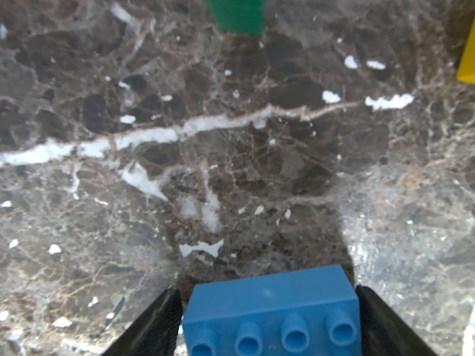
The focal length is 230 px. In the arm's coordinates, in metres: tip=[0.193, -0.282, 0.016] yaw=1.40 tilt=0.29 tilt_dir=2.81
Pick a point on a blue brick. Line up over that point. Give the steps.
Blue brick: pixel (271, 322)
Where the gripper would land: (264, 296)
Offset right in the image ≈ 0.001 m
Offset up in the image ≈ 0.004 m
Image right, in the arm's axes = (cos(yaw), sin(yaw)) = (cos(1.40), sin(1.40)) = (0.170, 0.985)
Image up, in the arm's axes = (-sin(yaw), cos(yaw)) = (-0.985, 0.170)
Move = offset right × image right + offset up × image up = 0.001 × (0.170, 0.985) + 0.004 × (-0.985, 0.170) = (-0.004, 0.002) m
Target = tip + move = (0.193, -0.282) + (-0.004, 0.002) = (0.189, -0.280) m
Distance to move = √((-0.004)² + 0.002²) = 0.004 m
Lined up before moving (within 0.02 m)? 0.004 < 0.02, so yes
